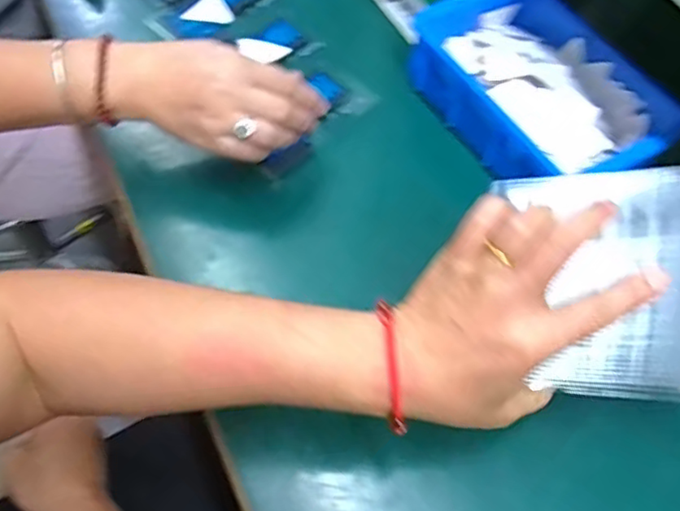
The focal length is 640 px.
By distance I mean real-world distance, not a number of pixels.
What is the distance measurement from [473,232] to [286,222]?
25.0cm

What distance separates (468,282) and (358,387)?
7.9 cm

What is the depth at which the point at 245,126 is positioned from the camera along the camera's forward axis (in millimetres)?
435

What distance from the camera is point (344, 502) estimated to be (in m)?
0.394

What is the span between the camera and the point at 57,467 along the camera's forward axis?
483 millimetres

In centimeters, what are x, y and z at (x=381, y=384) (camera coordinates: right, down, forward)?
(2.1, 6.6, 32.9)

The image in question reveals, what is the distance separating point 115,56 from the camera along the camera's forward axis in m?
0.444

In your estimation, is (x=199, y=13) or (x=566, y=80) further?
(x=199, y=13)

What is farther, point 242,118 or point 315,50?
point 315,50

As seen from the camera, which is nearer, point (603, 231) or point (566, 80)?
point (603, 231)

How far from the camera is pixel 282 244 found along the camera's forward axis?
559 mm

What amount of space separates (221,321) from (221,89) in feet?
0.598

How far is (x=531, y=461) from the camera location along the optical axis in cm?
39.9

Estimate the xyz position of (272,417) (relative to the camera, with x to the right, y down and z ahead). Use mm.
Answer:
(-44, 106, 421)

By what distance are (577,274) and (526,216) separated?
0.051 m

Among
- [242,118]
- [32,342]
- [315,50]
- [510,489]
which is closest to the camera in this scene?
[32,342]

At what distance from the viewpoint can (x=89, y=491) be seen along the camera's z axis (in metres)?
0.480

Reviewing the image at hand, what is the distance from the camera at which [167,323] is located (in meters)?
0.327

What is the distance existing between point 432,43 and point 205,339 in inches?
13.05

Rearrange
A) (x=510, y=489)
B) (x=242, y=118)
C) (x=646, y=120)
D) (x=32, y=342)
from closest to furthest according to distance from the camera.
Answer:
(x=32, y=342) < (x=510, y=489) < (x=242, y=118) < (x=646, y=120)

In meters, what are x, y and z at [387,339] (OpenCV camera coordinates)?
(0.025, 0.045, 0.340)

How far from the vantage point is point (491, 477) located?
39.7cm

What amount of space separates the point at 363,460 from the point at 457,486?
2.33 inches
